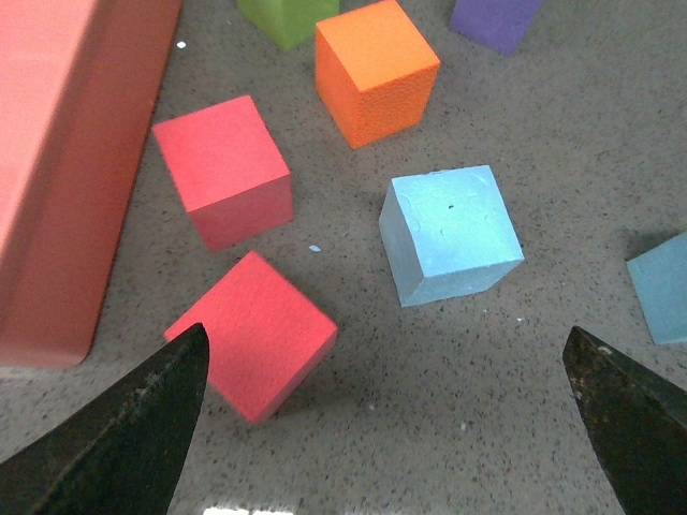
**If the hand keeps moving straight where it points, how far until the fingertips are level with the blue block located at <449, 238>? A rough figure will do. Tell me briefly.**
Roughly 12 cm.

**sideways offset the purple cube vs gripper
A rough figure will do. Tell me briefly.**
About 12 cm to the right, I think.

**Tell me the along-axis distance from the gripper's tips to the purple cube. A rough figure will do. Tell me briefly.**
Approx. 31 cm.

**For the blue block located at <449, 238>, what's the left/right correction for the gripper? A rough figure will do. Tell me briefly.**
Approximately 5 cm to the right.

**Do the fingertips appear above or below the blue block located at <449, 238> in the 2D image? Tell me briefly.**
In the 2D image, the fingertips are below the blue block located at <449, 238>.

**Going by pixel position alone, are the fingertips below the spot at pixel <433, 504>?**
No.

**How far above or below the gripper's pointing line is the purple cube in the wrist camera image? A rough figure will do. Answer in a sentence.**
Jog 6 cm up.

